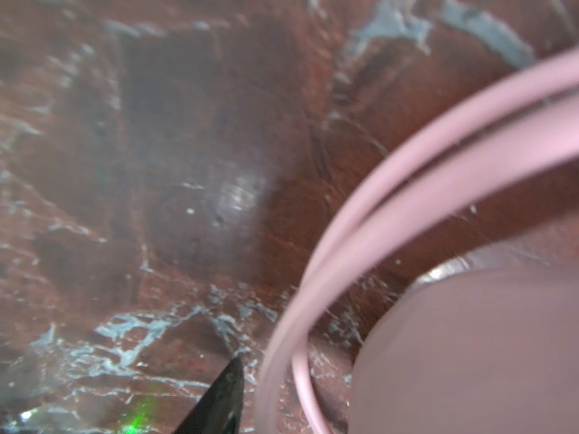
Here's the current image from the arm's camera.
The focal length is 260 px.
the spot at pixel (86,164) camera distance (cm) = 7.9
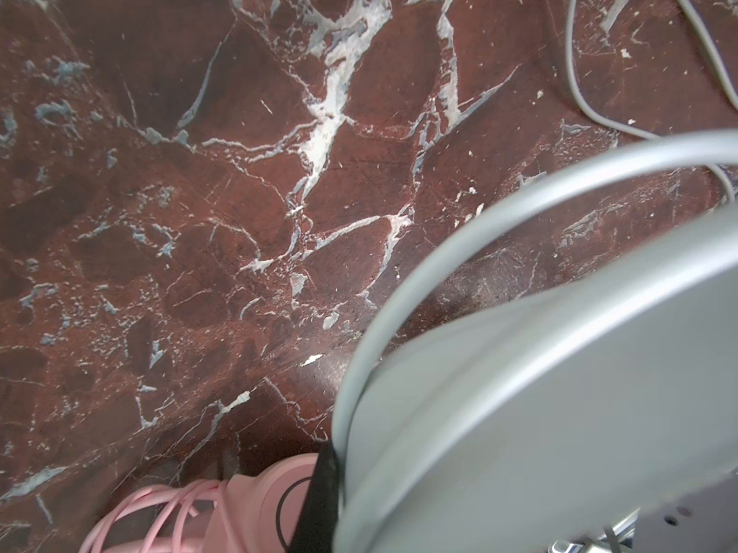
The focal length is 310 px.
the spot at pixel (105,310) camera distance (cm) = 16.7
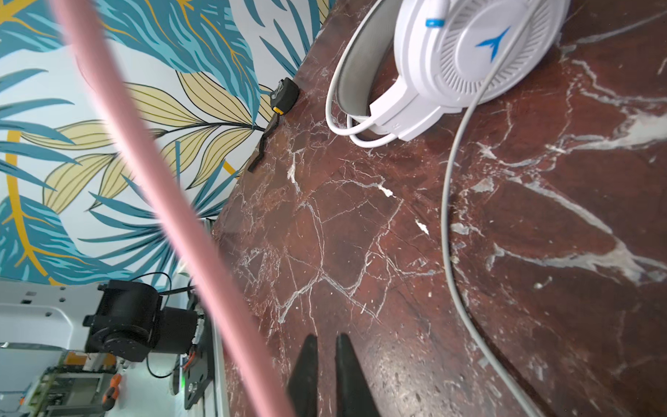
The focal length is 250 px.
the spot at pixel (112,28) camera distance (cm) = 43.4
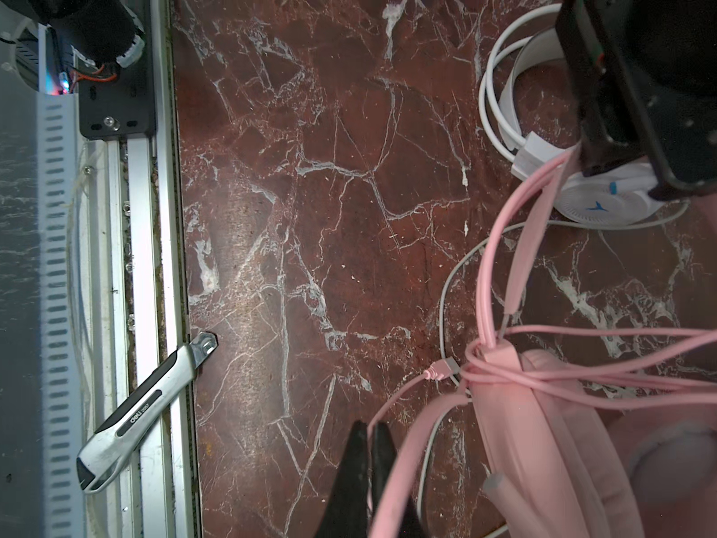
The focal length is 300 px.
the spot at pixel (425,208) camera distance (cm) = 32.5
